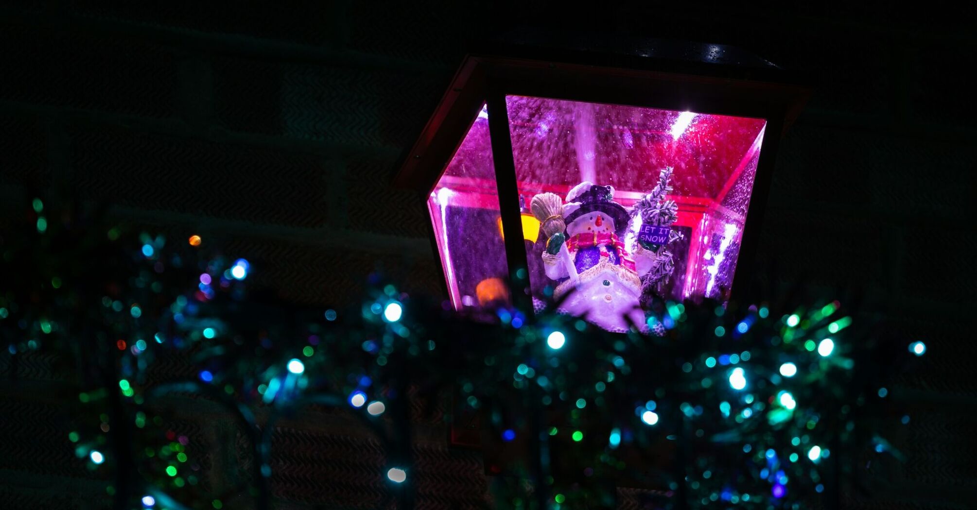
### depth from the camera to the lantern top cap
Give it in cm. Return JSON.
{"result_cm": 57.2}

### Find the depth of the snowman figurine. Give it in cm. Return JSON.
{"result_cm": 60.2}

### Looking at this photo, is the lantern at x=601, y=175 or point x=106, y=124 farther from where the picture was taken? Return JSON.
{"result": "point x=106, y=124"}

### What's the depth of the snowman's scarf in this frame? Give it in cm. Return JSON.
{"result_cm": 60.2}

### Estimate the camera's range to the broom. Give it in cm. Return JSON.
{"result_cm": 59.9}

